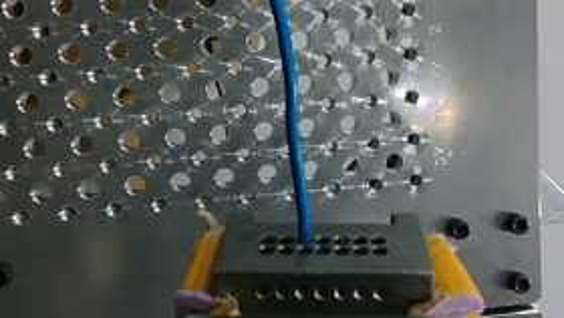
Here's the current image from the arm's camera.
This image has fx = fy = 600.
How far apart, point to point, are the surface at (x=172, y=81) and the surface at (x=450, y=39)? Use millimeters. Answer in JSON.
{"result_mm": 128}
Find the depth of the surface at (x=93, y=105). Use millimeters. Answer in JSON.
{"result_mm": 272}
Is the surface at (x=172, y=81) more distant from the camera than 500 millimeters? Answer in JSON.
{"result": false}
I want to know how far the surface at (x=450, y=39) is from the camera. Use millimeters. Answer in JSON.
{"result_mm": 278}
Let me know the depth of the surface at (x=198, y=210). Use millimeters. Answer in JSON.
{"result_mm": 281}
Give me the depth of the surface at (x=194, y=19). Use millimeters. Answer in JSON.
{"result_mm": 269}
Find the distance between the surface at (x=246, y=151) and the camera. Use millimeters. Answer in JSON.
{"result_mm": 281}
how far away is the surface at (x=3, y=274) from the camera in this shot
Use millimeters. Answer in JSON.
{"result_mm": 278}
